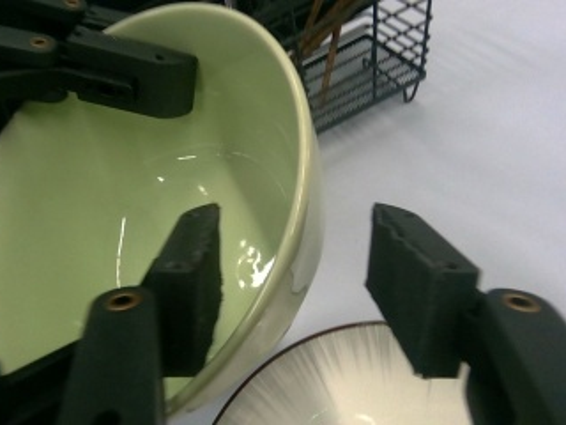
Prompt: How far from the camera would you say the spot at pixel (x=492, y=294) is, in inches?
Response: 2.8 inches.

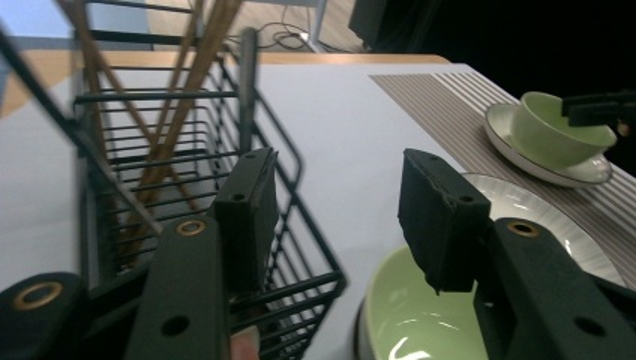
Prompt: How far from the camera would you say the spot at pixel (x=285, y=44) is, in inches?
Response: 84.9 inches.

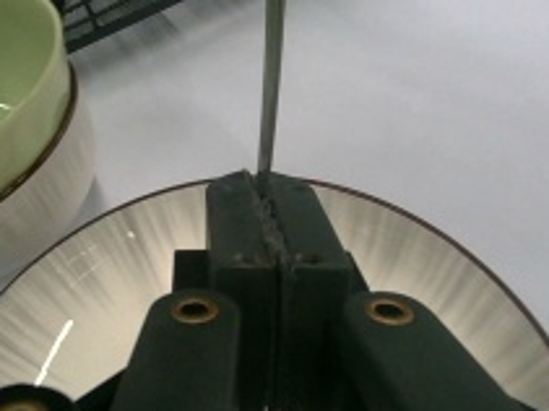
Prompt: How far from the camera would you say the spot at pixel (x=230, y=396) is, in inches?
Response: 2.3 inches.

